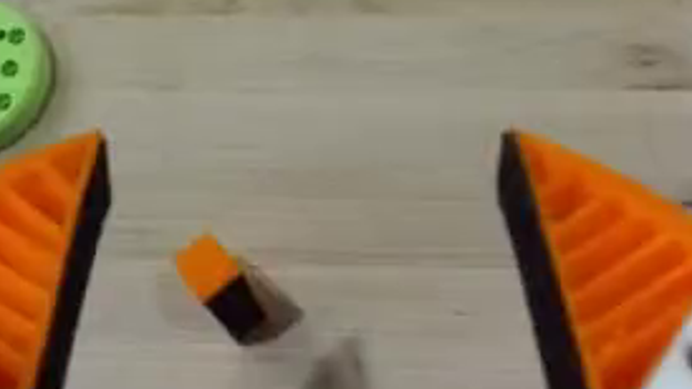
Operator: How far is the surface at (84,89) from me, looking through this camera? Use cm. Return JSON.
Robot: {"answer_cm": 47.9}
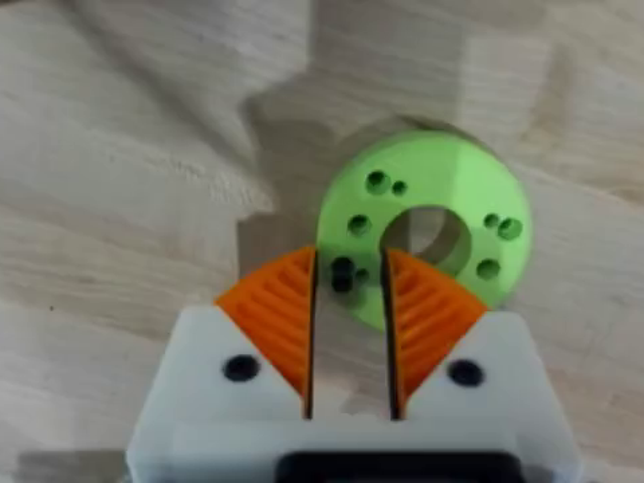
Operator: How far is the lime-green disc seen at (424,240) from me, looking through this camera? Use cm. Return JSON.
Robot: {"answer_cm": 21.5}
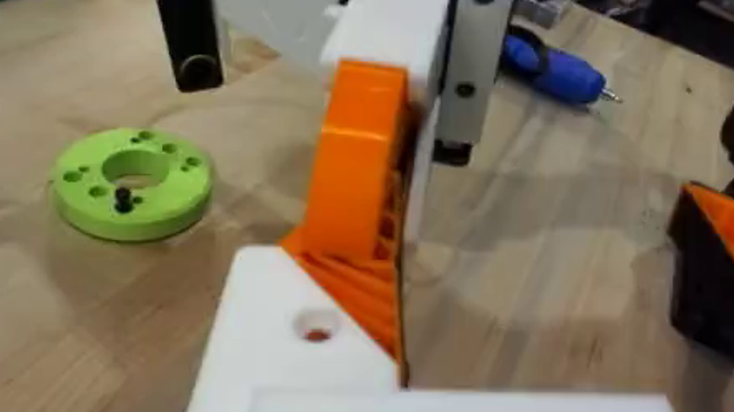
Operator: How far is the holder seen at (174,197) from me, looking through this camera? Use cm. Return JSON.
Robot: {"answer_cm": 36.0}
